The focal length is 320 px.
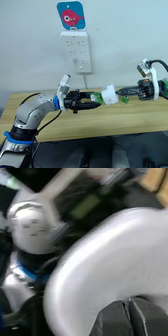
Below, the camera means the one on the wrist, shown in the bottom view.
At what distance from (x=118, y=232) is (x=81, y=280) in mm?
20

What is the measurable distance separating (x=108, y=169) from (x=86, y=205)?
0.107ft

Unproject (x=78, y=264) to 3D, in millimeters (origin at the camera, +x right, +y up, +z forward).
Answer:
(-2, -4, 107)

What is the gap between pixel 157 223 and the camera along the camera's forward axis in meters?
0.103

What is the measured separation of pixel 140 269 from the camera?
0.105 metres

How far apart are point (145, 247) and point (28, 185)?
114 mm

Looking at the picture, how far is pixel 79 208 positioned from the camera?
0.661 feet

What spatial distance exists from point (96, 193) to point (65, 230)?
0.100 feet

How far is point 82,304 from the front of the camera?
4.31 inches

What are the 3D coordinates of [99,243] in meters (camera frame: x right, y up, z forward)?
(0.005, 0.002, 0.105)

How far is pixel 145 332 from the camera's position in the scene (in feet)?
0.235

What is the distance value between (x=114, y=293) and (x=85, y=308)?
0.038ft

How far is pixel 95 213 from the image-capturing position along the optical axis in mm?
201

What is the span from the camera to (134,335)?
0.244 ft

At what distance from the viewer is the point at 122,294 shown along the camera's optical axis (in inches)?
4.22

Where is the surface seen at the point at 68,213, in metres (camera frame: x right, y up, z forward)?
(-0.010, 0.024, 0.202)

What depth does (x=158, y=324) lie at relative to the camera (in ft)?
0.242
